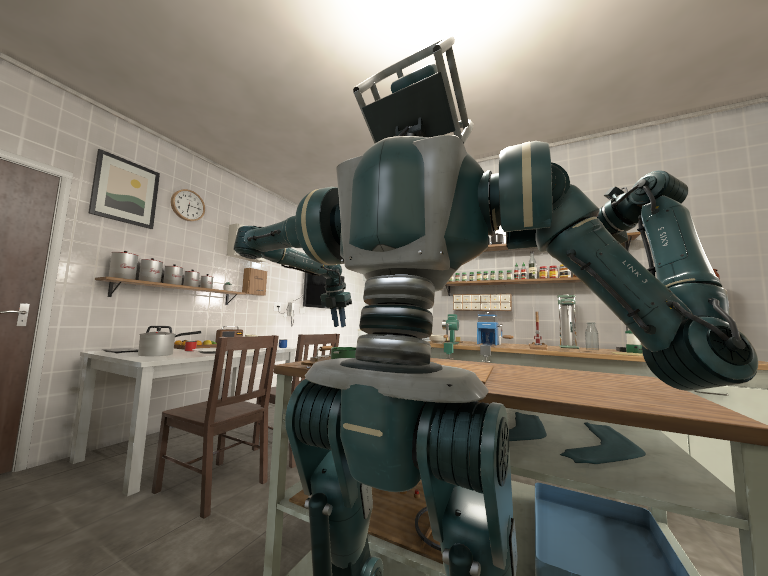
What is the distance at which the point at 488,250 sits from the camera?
2.745 metres

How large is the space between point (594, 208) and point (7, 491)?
10.017 ft

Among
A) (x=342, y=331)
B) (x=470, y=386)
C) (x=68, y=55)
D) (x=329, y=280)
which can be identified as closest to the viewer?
(x=470, y=386)

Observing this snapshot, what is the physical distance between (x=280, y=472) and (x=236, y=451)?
5.167 ft

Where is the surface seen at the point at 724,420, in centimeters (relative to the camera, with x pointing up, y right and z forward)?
(-25.7, 66.0, 56.9)

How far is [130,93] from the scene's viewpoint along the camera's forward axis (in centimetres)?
218.3

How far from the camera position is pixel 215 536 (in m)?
1.386

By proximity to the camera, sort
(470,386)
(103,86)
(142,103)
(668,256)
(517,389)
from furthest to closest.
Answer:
(142,103), (103,86), (517,389), (668,256), (470,386)

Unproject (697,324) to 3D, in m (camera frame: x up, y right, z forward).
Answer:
(-0.046, 0.396, 0.371)

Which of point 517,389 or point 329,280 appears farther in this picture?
point 329,280

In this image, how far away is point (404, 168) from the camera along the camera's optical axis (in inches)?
18.55

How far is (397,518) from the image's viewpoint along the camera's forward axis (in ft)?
3.115

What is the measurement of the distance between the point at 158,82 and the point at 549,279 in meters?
3.254

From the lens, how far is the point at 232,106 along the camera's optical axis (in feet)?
7.502

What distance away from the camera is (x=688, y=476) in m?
0.691

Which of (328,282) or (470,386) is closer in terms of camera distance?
(470,386)

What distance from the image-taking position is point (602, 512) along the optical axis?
1.006m

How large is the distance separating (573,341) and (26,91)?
434.1 cm

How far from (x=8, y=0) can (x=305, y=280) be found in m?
3.158

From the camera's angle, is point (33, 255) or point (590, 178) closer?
point (33, 255)

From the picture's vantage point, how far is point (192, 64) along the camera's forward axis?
6.284ft

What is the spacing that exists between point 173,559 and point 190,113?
288.7cm

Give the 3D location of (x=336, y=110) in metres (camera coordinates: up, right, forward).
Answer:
(1.388, -0.372, 2.296)
